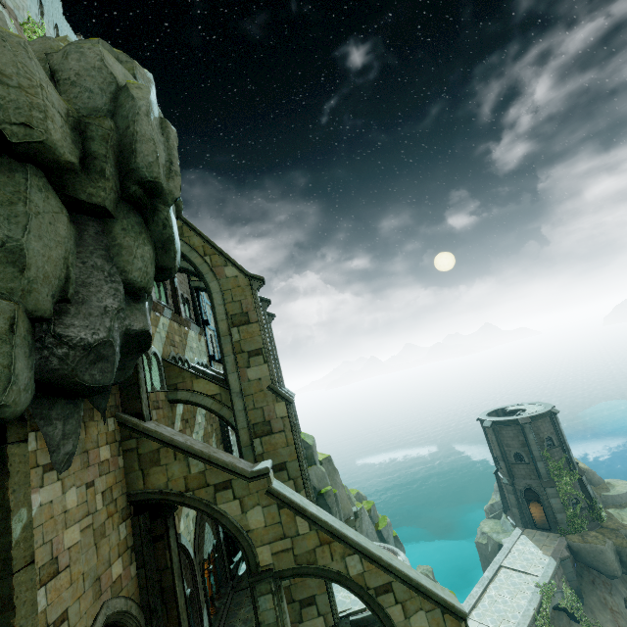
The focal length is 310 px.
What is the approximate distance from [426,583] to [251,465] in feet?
22.1

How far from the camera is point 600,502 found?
98.9 feet

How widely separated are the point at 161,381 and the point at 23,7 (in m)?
16.6

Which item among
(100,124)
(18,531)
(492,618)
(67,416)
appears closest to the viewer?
(18,531)

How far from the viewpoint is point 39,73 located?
698cm

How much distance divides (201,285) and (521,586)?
3283 centimetres

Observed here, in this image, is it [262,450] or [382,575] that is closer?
[382,575]

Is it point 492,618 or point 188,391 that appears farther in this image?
point 492,618

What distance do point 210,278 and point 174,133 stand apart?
6837 millimetres

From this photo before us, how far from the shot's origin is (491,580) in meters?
24.2

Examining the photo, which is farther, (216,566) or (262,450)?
(216,566)

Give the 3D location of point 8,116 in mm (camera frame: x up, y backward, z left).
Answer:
(4068, -6461, 6289)

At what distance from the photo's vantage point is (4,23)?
8.24 m

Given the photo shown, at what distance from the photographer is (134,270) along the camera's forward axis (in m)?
8.99

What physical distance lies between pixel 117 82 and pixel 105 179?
389 centimetres

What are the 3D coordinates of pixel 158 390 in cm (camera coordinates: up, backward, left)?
(-338, -1377, 682)

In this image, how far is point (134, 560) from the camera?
9609 millimetres

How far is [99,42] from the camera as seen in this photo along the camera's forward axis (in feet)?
34.8

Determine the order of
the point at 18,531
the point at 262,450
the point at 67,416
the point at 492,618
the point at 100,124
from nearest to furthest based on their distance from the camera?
the point at 18,531, the point at 67,416, the point at 100,124, the point at 262,450, the point at 492,618

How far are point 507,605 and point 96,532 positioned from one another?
2749 centimetres

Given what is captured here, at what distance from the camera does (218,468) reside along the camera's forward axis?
1020 cm

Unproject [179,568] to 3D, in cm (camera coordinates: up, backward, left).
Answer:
(-829, -1018, 434)

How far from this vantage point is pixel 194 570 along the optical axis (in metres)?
13.3
